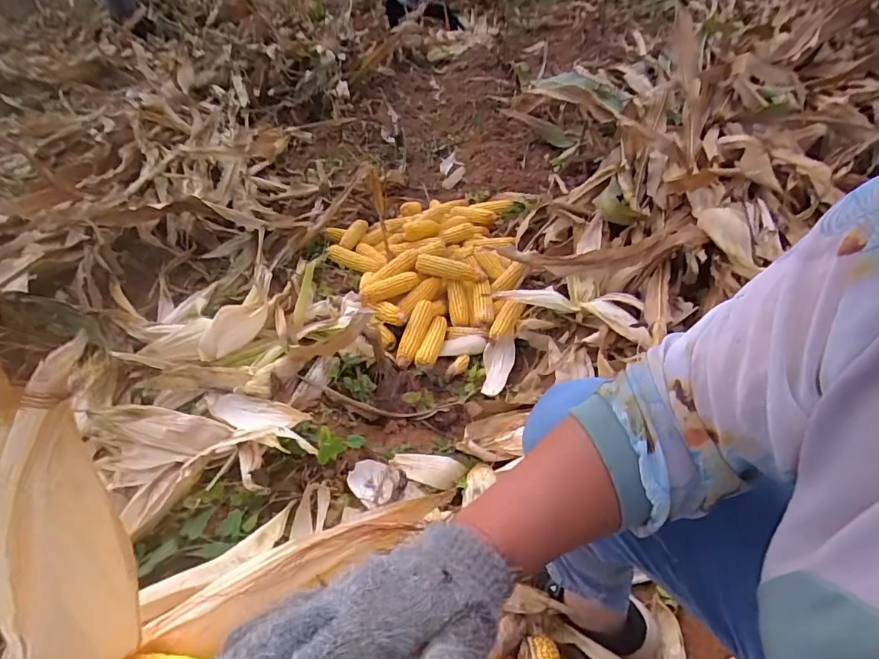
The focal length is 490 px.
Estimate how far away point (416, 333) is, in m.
1.237
